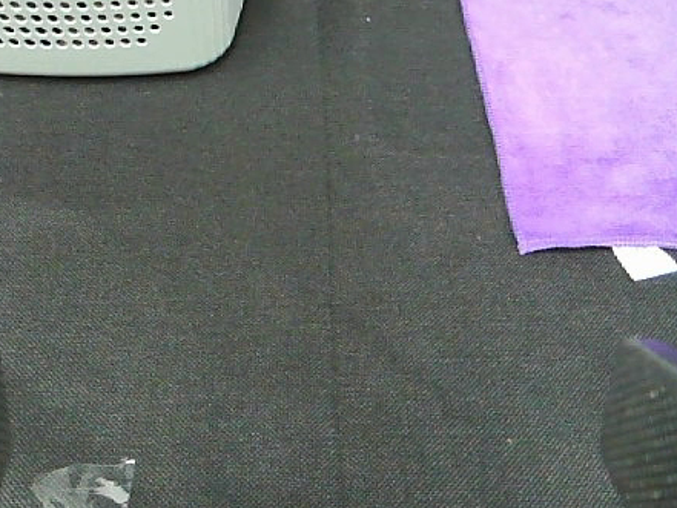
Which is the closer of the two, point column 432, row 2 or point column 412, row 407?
Point column 412, row 407

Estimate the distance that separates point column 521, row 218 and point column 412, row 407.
Approximately 14.5 centimeters

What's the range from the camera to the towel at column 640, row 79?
Approximately 51.8 centimeters

